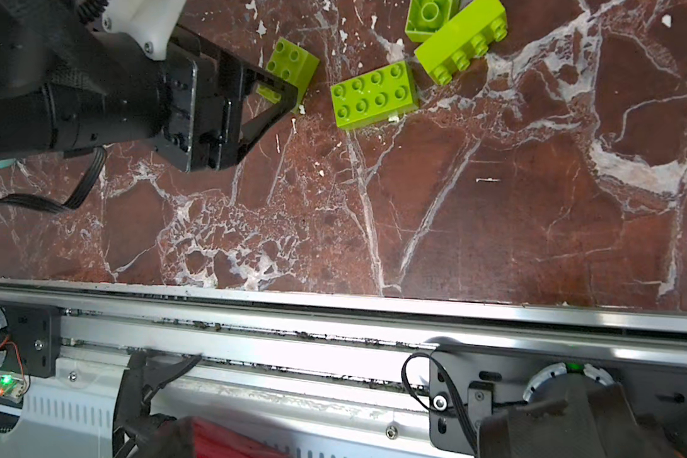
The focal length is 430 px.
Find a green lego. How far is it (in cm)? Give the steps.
Position in the image: (476, 26)
Opposite edges: (450, 20), (481, 56)
Size in pixels = √((481 − 450)² + (56 − 20)²) = 48 px
Actual size ≈ 3.3 cm
Depth = focal length × actual size ÷ size in pixels = 430 × 3.3 ÷ 48 = 29.6 cm
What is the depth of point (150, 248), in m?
0.421
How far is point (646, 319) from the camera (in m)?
0.282
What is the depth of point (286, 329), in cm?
37.0
